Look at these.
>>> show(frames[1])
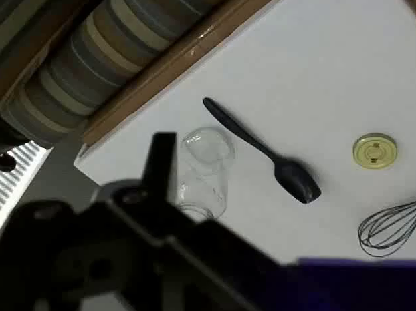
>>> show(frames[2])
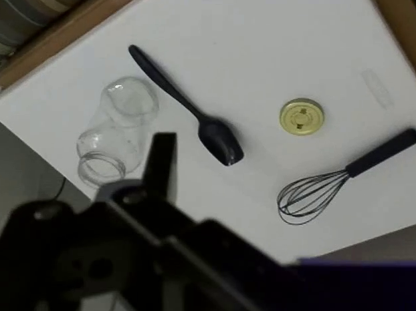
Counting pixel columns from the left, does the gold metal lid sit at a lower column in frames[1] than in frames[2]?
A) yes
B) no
B
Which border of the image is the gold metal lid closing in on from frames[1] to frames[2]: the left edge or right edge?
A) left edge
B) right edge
A
